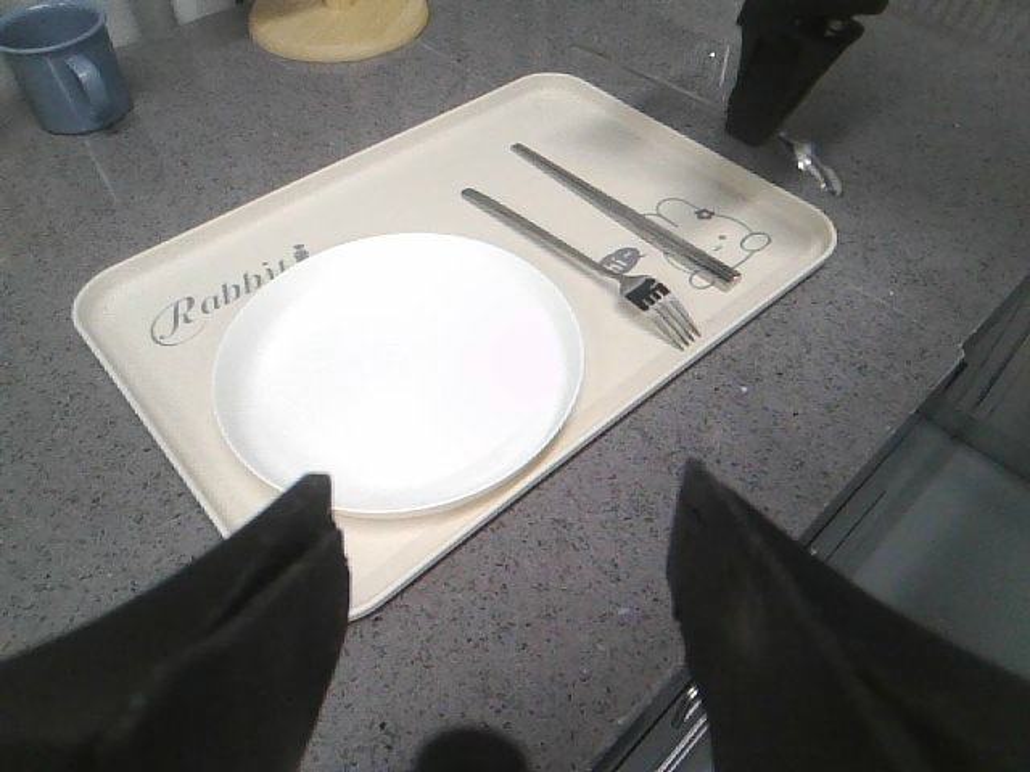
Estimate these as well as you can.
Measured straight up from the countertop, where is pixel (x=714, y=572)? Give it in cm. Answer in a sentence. It's 22.0 centimeters up.
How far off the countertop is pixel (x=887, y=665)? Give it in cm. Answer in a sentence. Its height is 24.4 centimeters.
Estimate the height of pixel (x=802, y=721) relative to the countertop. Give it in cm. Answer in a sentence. Its height is 23.1 centimeters.
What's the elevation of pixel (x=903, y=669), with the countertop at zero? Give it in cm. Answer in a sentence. Its height is 24.4 centimeters.
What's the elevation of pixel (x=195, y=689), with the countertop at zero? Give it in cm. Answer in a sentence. It's 24.4 centimeters up.
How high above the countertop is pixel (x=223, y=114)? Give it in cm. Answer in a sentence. Its height is 0.0 centimeters.
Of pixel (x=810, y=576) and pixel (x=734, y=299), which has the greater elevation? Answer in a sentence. It's pixel (x=810, y=576).
